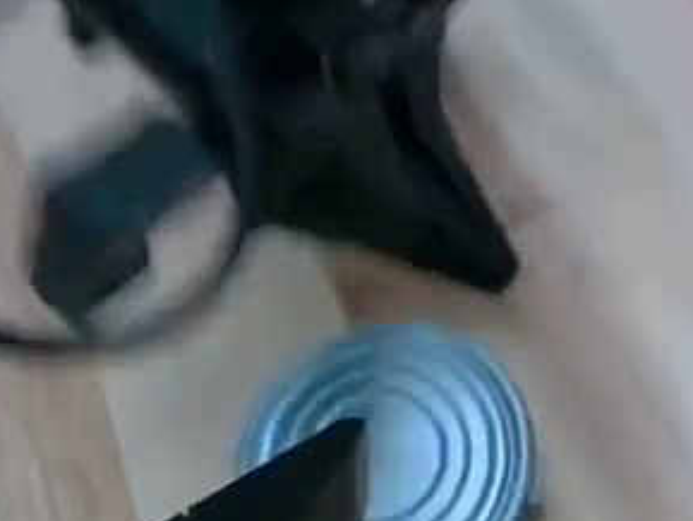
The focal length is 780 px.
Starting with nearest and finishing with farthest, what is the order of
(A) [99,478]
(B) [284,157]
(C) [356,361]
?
(B) [284,157]
(C) [356,361]
(A) [99,478]

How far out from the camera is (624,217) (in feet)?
0.850

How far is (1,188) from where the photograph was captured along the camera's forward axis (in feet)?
1.168

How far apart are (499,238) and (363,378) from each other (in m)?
0.060

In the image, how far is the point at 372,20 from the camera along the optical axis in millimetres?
235

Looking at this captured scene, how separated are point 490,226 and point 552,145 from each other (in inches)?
2.52

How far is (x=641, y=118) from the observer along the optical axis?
274 millimetres

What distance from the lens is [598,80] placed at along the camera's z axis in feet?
0.944

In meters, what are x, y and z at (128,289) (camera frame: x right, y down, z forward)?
(-0.050, 0.007, 0.198)

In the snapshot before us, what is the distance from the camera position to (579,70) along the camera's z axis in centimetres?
29.3

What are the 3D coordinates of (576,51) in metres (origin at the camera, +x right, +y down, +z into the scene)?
(0.090, -0.081, 0.297)

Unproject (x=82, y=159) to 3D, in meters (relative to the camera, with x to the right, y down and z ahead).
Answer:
(-0.054, -0.021, 0.178)

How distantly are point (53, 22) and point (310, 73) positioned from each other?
22.2cm

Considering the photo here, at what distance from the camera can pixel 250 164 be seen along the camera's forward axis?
0.207 metres

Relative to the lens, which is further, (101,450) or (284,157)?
(101,450)

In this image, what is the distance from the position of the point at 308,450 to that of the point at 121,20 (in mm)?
166

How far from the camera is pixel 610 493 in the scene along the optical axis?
220 mm

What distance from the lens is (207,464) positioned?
26.7 cm

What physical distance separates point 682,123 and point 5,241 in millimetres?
268

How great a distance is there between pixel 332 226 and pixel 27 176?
0.563 feet

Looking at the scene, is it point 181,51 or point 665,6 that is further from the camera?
point 665,6

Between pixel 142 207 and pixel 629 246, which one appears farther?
pixel 629 246

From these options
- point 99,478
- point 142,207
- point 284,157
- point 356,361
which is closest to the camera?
point 142,207
